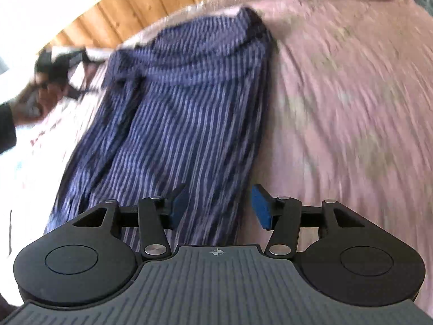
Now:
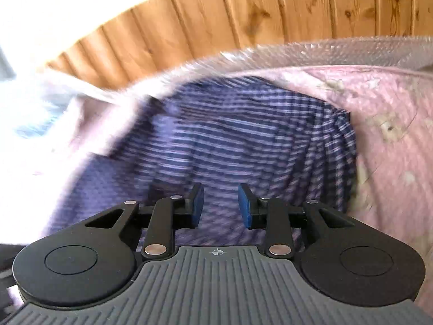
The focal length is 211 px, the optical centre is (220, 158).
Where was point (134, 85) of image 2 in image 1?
[125, 41]
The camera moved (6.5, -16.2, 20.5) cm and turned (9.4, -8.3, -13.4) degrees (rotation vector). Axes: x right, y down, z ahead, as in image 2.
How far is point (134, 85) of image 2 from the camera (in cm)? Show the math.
In image 1: (125, 41)
Lens distortion: too large to triangulate
Depth by eye ≈ 44.2 cm
